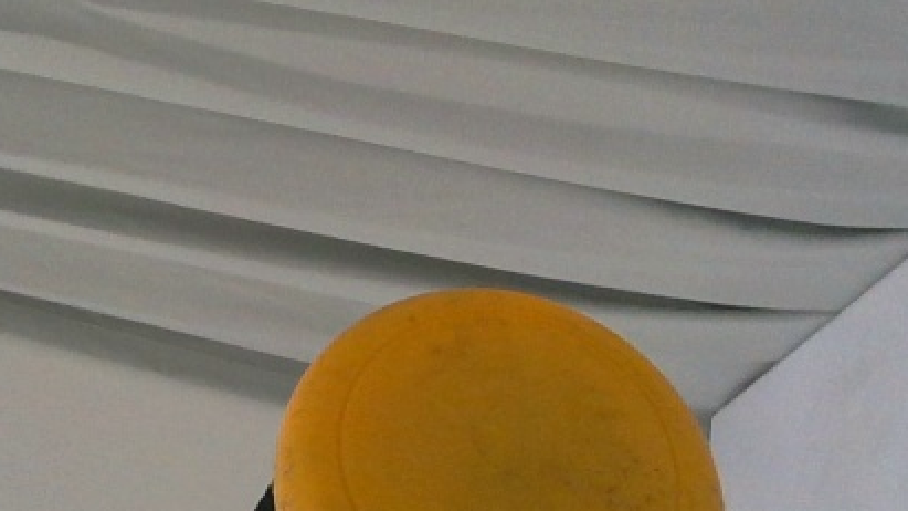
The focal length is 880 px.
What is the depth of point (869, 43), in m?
0.397
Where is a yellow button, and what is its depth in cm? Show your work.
Position in the image: (495, 487)
Endpoints: (277, 504), (721, 504)
Span in the image = 721 - 277 = 444 px
True span: about 3.5 cm
Distance from the camera = focal length * true span / span in the image = 880 * 3.5 / 444 = 6.9 cm
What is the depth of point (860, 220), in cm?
53.7
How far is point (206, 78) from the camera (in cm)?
48.1
